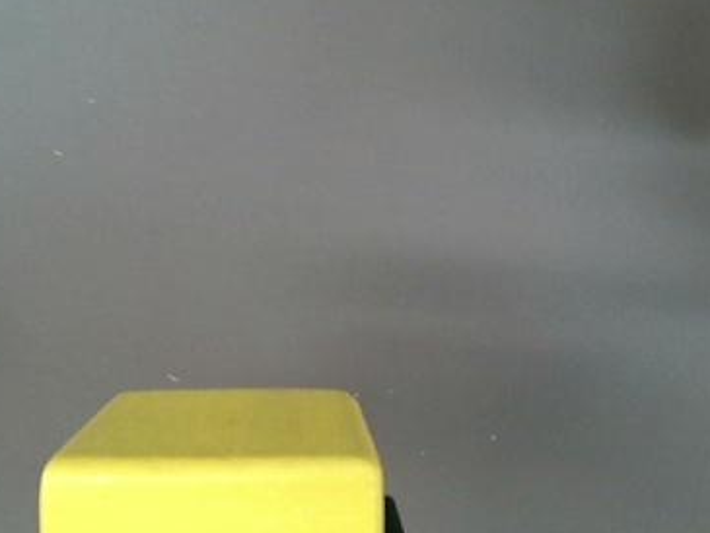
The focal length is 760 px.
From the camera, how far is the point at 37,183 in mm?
405

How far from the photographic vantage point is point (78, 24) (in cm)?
39.2

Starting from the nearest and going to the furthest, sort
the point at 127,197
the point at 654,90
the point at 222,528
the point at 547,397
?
1. the point at 222,528
2. the point at 127,197
3. the point at 654,90
4. the point at 547,397

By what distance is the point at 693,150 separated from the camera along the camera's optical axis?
45.1cm

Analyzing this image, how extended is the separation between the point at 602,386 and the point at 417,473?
12.5cm

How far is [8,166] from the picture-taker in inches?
15.80

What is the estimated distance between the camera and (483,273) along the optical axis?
44.9 centimetres

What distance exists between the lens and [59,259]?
0.415 metres

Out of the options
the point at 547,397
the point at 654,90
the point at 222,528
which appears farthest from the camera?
the point at 547,397

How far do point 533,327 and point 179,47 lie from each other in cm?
26.1

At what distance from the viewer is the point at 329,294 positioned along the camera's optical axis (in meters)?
0.440

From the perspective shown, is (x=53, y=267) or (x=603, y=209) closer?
(x=53, y=267)

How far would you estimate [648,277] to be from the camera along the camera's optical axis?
463 mm

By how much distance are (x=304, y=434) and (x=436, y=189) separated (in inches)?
12.89

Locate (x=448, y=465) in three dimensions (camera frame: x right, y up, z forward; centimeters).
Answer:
(5.7, -12.3, 47.1)

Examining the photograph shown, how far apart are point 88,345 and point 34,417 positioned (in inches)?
2.21

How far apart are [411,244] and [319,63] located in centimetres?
11.5

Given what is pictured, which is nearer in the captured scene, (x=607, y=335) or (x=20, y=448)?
(x=20, y=448)

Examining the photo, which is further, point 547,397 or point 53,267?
point 547,397

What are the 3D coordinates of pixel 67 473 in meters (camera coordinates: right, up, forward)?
(-0.041, -0.030, 0.104)

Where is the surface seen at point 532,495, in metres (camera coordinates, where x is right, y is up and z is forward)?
(0.110, -0.143, 0.482)

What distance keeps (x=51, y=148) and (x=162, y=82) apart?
0.072 meters

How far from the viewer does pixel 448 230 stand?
0.442m
